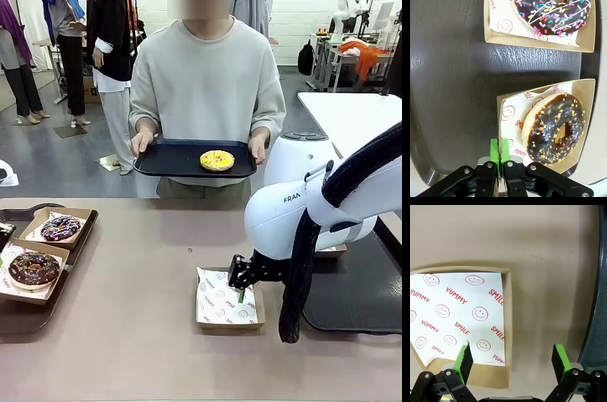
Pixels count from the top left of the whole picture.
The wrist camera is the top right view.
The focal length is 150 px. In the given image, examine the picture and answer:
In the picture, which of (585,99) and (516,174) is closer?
(516,174)

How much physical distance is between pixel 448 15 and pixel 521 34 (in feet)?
0.310

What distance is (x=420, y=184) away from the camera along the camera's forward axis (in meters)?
0.250

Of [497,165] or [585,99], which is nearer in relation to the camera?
[497,165]

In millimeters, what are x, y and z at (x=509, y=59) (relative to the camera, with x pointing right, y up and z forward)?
(2, 50, 188)

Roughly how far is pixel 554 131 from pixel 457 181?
0.365ft

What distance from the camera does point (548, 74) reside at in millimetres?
202

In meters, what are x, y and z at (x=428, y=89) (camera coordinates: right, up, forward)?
(-0.111, 0.013, 0.185)

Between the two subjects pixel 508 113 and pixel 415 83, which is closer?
pixel 508 113

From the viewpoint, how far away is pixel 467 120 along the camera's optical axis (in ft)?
0.687

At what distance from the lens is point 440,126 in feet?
0.680

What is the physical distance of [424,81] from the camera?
18.1 centimetres

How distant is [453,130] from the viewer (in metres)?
0.212

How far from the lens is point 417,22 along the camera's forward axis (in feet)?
0.500

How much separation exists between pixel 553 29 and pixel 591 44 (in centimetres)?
5.8

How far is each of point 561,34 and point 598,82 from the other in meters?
0.091

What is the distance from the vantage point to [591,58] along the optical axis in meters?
0.184
